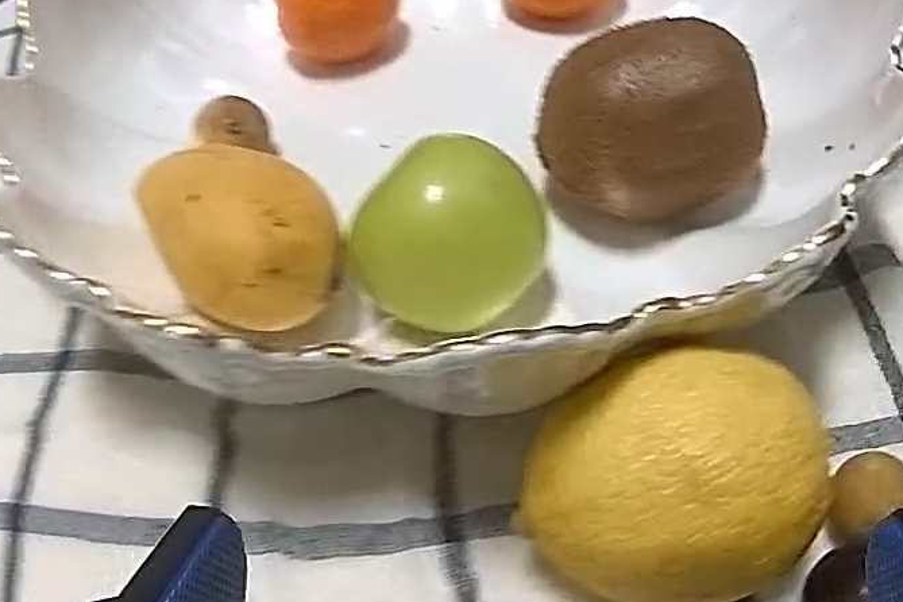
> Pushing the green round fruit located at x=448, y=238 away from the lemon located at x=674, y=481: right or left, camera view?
left
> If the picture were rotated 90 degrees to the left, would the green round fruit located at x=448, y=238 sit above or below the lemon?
below
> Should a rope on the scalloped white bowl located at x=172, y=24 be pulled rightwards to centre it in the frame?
yes
